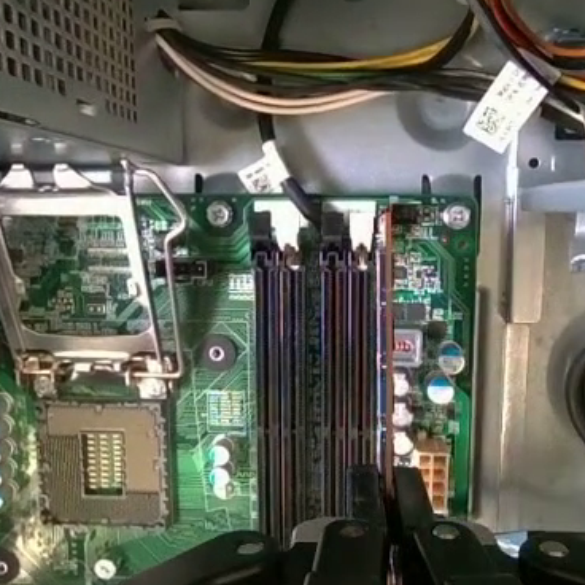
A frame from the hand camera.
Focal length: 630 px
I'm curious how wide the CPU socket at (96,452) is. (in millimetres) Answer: 41 millimetres
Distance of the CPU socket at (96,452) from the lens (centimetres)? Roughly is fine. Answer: 20 centimetres
